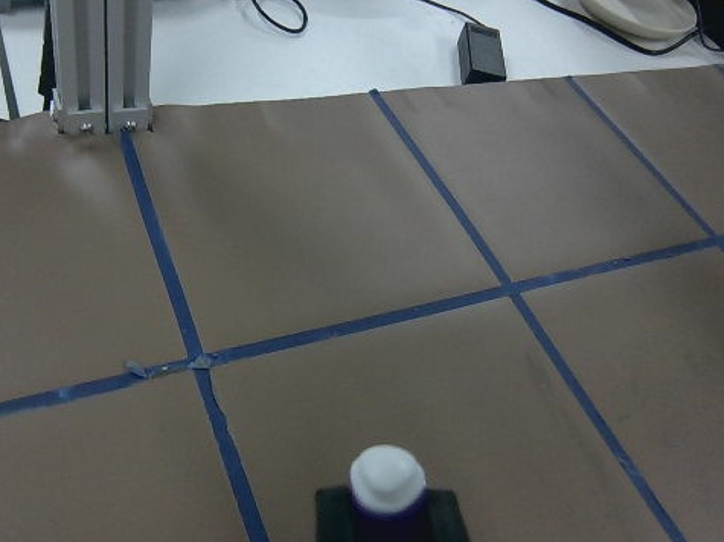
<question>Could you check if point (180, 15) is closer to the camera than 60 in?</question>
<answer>Yes.</answer>
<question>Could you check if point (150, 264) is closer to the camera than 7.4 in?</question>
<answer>No.</answer>
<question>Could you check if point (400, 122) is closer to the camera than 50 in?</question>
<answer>Yes.</answer>
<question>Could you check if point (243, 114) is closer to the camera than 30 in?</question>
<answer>Yes.</answer>
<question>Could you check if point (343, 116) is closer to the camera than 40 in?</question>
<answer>Yes.</answer>
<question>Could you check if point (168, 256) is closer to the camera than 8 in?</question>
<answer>No.</answer>
